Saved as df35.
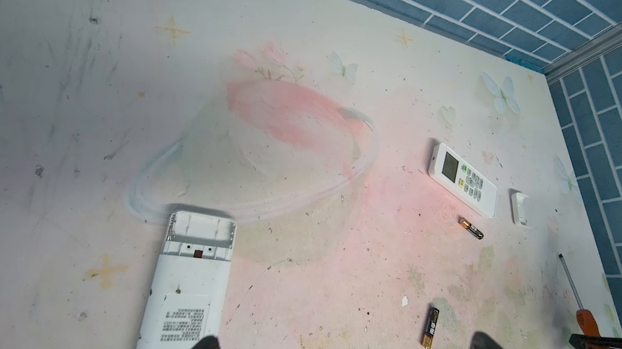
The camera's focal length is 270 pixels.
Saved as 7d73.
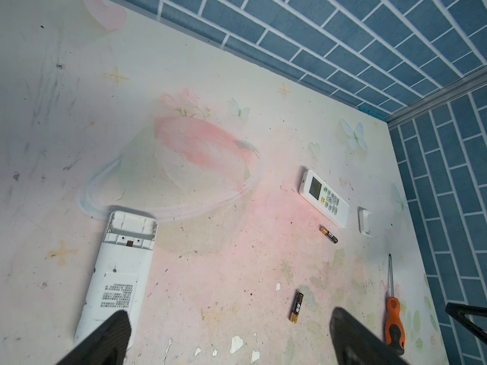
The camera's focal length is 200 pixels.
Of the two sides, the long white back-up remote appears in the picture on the left.
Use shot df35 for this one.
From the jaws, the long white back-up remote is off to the right as seen in the photo.
